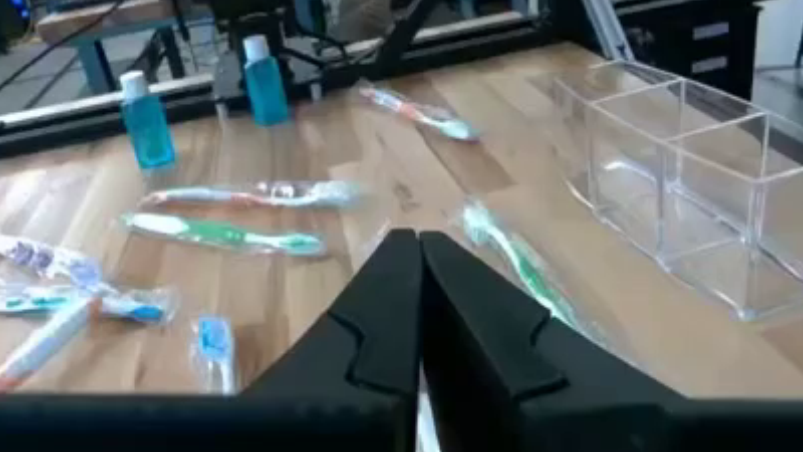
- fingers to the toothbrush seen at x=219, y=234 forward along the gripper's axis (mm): 334
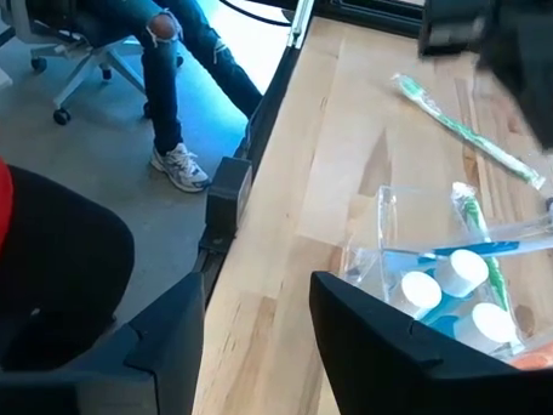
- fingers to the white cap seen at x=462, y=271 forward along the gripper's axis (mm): 108
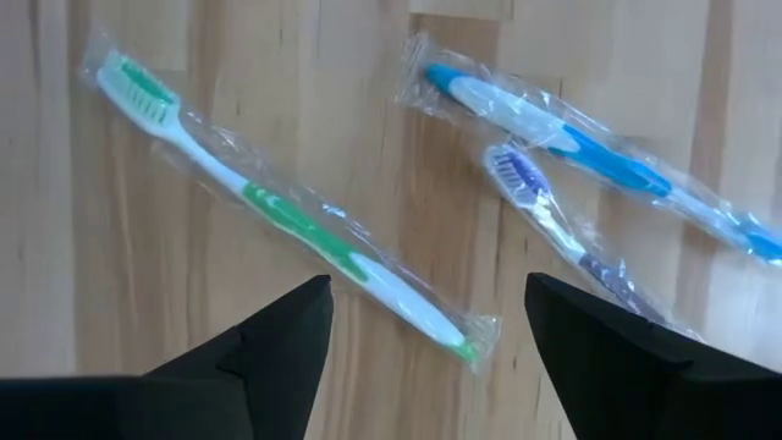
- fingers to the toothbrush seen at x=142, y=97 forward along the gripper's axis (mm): 57
